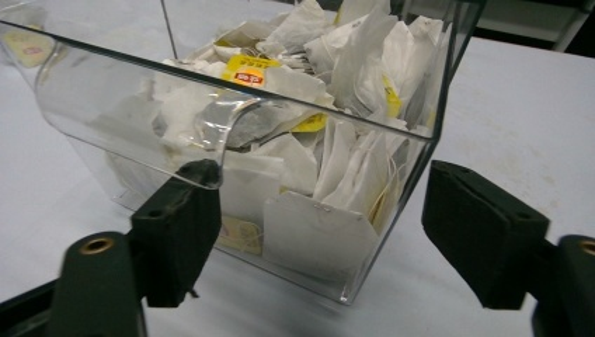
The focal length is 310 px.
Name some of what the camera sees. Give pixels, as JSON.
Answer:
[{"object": "tea bags", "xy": [330, 141]}]

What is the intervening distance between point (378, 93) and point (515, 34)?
1.817 metres

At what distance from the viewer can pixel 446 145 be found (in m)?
0.221

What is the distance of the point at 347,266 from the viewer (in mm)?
121

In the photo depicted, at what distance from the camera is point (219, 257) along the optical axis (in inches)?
6.14

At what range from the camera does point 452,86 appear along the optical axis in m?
0.281

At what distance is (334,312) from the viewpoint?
138mm

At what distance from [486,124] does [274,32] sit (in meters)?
0.181

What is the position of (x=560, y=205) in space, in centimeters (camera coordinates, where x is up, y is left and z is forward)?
(-2.3, -16.2, 18.6)

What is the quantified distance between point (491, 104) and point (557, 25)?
5.421 feet

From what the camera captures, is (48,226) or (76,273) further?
(48,226)

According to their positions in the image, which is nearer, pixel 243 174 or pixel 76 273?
pixel 76 273

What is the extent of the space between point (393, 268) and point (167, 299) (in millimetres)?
117

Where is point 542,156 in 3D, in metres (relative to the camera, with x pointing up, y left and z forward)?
(0.008, -0.176, 0.217)

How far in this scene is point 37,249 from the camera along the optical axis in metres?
0.155

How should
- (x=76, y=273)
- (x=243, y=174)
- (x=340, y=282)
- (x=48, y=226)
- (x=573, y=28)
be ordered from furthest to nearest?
(x=573, y=28) → (x=48, y=226) → (x=340, y=282) → (x=243, y=174) → (x=76, y=273)

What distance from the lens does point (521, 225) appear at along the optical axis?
6.5 cm

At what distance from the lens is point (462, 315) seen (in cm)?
13.9
